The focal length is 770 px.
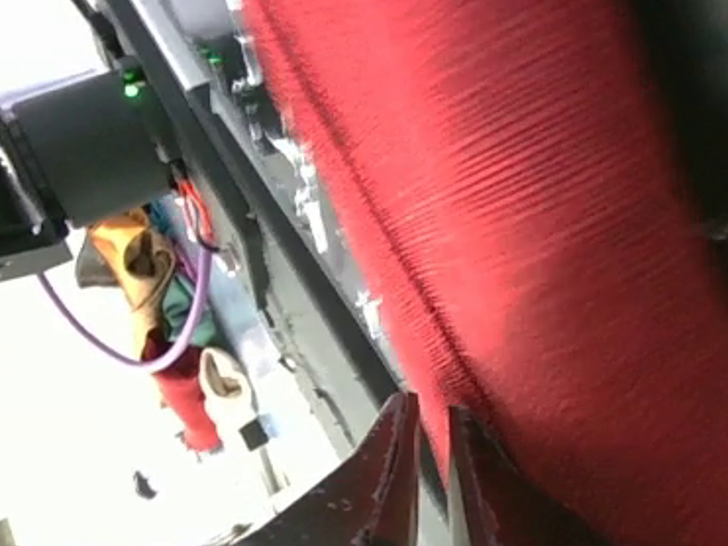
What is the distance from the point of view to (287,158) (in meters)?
0.236

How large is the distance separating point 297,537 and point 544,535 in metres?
0.027

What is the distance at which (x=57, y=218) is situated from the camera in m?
0.358

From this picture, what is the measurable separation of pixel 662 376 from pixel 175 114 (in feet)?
0.993

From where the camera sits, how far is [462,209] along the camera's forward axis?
0.299 feet

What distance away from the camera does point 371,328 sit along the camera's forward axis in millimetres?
241

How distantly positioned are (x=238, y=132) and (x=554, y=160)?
8.73 inches

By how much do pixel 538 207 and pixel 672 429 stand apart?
3.1cm

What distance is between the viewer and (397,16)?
86 mm

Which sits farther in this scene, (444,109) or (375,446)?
(375,446)

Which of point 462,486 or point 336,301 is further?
point 336,301

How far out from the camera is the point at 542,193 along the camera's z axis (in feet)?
0.275

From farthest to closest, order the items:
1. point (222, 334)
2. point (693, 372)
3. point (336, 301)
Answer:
point (222, 334), point (336, 301), point (693, 372)

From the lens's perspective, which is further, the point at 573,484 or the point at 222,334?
the point at 222,334

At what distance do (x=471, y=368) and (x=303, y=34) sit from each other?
5.4 centimetres

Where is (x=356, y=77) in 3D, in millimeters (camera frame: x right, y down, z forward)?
(-1, -25, 103)

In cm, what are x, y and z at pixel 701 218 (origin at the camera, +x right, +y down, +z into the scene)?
(3.7, -0.6, 8.1)

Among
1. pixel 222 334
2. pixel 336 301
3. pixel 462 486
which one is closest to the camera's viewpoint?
pixel 462 486

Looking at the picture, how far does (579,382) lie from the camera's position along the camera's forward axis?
0.091 m

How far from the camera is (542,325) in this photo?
90 millimetres

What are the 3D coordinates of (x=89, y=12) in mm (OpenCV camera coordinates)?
(-138, -131, 410)

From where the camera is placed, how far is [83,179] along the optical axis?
35.8 centimetres

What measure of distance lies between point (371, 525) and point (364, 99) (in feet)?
0.180
